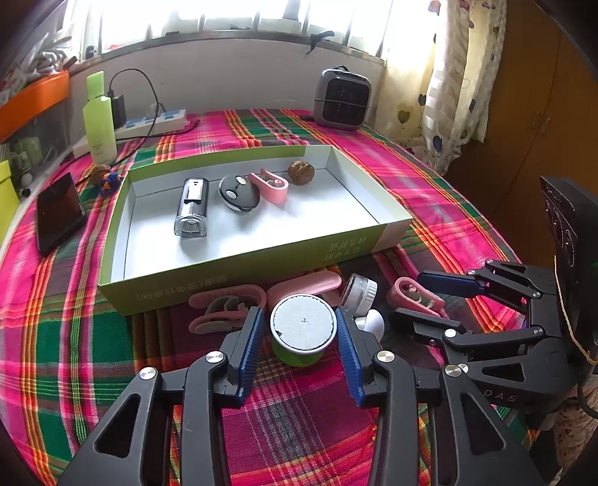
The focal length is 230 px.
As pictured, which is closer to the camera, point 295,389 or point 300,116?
point 295,389

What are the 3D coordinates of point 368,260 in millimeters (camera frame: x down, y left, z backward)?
(5, -60, -190)

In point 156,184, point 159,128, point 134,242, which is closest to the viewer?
point 134,242

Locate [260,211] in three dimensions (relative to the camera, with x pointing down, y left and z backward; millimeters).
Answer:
(-40, 35, -209)

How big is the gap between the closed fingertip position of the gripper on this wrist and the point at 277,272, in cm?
3.5

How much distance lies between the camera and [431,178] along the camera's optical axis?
35.4 centimetres

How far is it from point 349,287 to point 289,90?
0.62 metres

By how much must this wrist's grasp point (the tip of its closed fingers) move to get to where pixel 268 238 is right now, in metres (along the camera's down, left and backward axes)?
(-0.047, 0.025, -0.057)

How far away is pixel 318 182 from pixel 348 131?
0.28 meters

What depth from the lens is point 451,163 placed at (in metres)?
0.85

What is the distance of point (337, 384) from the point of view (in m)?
0.12

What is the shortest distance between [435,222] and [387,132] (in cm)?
56.6

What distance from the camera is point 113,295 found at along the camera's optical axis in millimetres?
101

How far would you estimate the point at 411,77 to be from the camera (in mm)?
497

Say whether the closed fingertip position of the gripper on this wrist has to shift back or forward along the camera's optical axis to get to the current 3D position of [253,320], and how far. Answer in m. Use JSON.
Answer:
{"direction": "back", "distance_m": 0.028}

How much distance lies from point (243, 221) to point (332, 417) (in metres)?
0.17

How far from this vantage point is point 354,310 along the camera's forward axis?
0.14 m

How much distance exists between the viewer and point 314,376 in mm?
122

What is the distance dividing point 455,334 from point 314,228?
14.4cm

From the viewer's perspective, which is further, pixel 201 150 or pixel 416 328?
pixel 201 150

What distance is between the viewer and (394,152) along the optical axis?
404mm

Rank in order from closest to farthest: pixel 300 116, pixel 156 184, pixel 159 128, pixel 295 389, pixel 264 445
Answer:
pixel 264 445, pixel 295 389, pixel 156 184, pixel 159 128, pixel 300 116

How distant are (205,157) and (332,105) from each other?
1.049 feet

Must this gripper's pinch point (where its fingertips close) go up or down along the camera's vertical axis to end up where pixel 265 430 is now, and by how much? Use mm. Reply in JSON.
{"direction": "down", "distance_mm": 60}

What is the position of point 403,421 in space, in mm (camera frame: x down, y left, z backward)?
(45, -28, -45)

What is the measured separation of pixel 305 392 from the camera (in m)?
0.12

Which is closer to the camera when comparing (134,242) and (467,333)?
(467,333)
